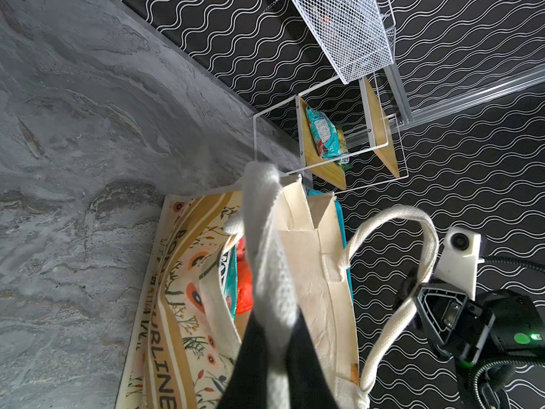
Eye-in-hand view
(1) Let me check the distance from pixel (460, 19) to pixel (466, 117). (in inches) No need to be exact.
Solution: They're about 15 inches apart.
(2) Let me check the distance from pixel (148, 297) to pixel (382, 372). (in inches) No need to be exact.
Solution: They're about 29 inches apart.
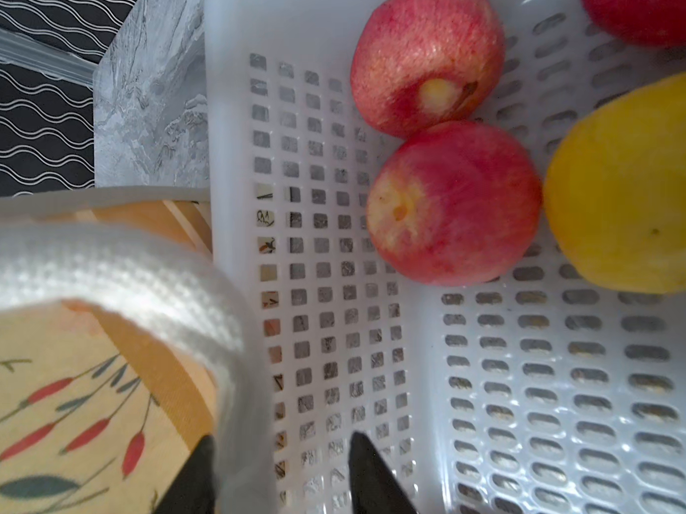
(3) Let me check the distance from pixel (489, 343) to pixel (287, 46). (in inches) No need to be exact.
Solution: They're about 6 inches apart.
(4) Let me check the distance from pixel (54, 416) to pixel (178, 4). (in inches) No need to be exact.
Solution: They're about 17 inches apart.
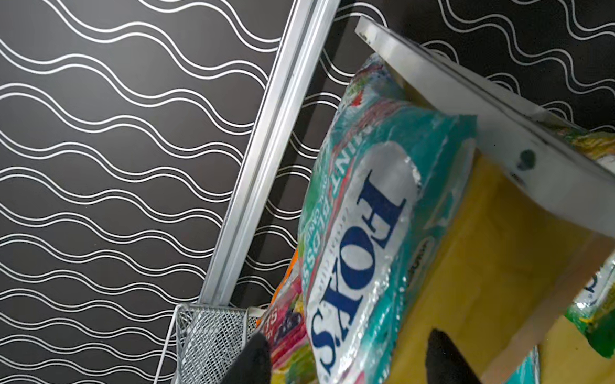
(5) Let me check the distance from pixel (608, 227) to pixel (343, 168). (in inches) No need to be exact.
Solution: They're about 3 inches apart.
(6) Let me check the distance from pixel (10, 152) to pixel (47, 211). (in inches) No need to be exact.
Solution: They're about 3 inches apart.
